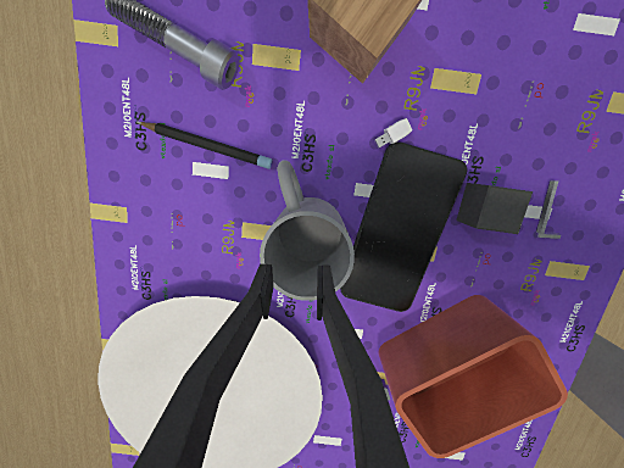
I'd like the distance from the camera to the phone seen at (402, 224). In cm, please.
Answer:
25.6
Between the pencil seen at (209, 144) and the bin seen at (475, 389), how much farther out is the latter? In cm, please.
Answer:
4.0
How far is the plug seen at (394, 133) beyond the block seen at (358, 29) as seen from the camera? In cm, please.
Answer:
5.8
